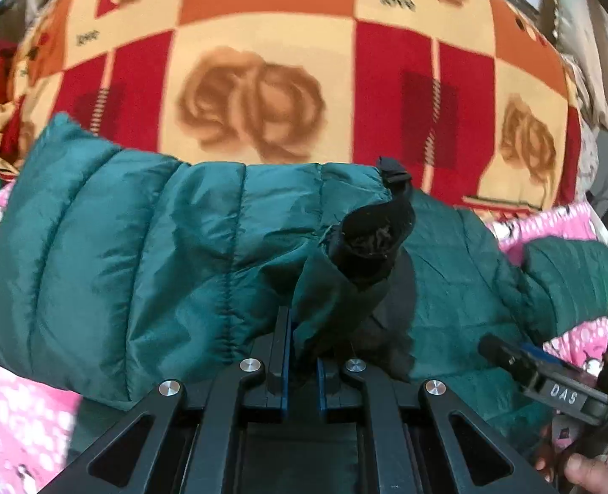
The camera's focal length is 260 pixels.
Pixel (484, 303) is more remote from the camera than pixel (188, 260) by 12.4 centimetres.
The distance between the lens and pixel (211, 366) is 10.4 centimetres.
Between pixel (237, 369) and pixel (476, 144), the one that comes first in depth is pixel (237, 369).
Between pixel (211, 366) and pixel (188, 260), the distance is 4.9 centimetres.
